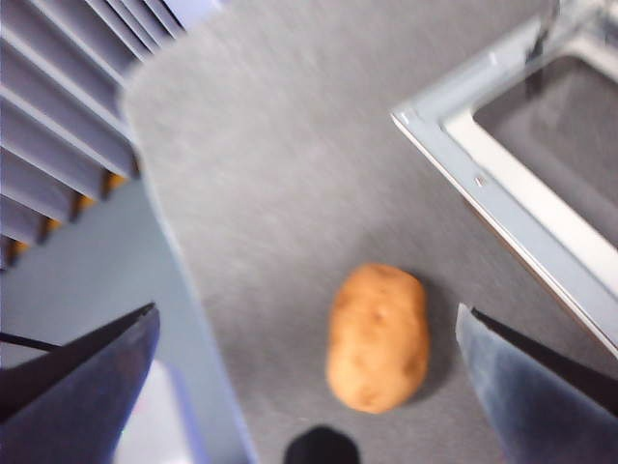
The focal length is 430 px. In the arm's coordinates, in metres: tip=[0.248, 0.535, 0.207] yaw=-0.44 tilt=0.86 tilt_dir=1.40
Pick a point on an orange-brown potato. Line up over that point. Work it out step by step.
Orange-brown potato: at (379, 335)
Spot straight below the gripper: (383, 375)
Gap right in the image: about 0.000 m
Gap up in the image: about 0.021 m
Image right, in the arm's axes = (cos(yaw), sin(yaw)) = (cos(-0.44), sin(-0.44)) = (0.905, -0.426)
Image up, in the arm's axes = (-sin(yaw), cos(yaw)) = (0.426, 0.905)
Move = gap right * image right + gap up * image up = 0.000 * (0.905, -0.426) + 0.021 * (0.426, 0.905) = (0.009, 0.019) m
Target = tip + move = (0.248, 0.535) + (0.009, 0.019) = (0.257, 0.554) m
Distance to move = sqrt(0.009^2 + 0.019^2) = 0.021 m
Lined up before the move (within 0.02 m)? 0.021 >= 0.02, so no
